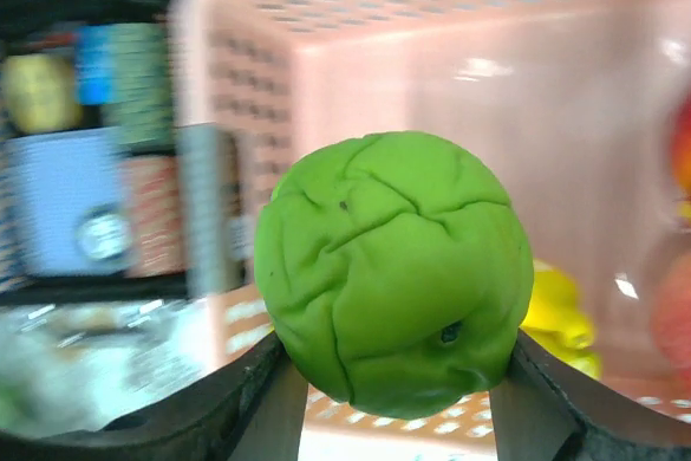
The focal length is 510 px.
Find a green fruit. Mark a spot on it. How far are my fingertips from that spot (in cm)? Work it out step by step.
Where the fingertips would meet: pixel (397, 326), depth: about 14.9 cm
Green fruit: pixel (393, 268), depth: about 9.5 cm
Forward = object depth - fingertip depth = 9.5 - 14.9 = -5.4 cm
Right of the fingertips: about 0.0 cm
Down from the fingertips: about -1.7 cm
Distance = sqrt(forward^2 + right^2 + down^2) = sqrt((-5.4)^2 + 0.0^2 + (-1.7)^2) = 5.7 cm
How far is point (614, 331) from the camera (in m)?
0.265
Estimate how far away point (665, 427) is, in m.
0.069
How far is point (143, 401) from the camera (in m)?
0.371
